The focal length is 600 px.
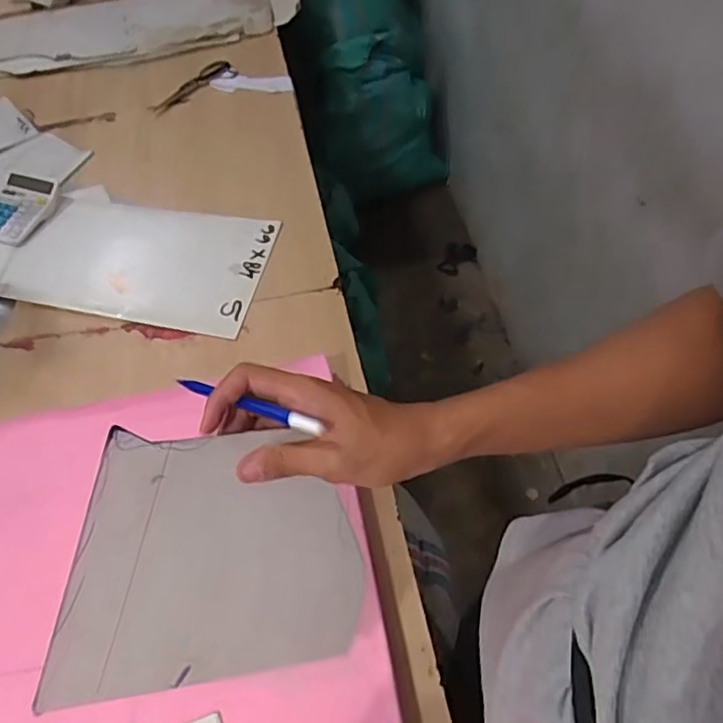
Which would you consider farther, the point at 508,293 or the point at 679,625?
the point at 508,293

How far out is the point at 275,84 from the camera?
124.5 centimetres

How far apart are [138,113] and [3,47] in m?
0.403

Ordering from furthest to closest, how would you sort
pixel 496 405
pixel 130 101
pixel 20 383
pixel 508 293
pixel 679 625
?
pixel 508 293, pixel 130 101, pixel 20 383, pixel 496 405, pixel 679 625

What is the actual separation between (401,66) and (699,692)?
5.968 ft

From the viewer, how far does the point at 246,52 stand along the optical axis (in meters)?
1.358

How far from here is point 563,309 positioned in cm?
192.1

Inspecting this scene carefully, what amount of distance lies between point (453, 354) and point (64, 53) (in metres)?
1.272

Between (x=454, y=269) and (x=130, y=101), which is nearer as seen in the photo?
(x=130, y=101)

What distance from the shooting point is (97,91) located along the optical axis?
3.959 feet

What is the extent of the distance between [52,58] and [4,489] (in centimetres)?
107.9

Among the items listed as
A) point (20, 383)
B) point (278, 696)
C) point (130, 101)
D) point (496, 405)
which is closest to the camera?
point (496, 405)

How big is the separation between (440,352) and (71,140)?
44.47 inches

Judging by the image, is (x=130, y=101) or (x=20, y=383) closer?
(x=20, y=383)

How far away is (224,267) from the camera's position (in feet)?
3.072

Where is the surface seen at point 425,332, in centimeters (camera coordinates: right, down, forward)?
(18.2, -8.8, 181.1)

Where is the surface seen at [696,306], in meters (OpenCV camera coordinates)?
(0.225, -0.038, 0.436)

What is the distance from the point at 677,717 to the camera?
1.025 feet

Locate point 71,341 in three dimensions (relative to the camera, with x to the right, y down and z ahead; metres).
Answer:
(-0.435, -0.030, 0.856)

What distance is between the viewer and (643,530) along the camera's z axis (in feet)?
1.184

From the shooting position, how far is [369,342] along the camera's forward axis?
1725 mm

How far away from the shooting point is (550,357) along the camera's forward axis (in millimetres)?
1976

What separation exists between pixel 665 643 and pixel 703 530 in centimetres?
6.1
